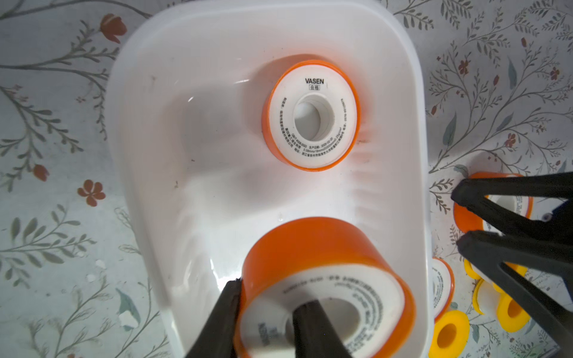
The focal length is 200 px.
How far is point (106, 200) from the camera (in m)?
0.140
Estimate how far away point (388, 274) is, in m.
0.070
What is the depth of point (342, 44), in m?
0.128
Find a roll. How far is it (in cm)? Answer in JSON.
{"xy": [325, 274], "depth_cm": 6.6}
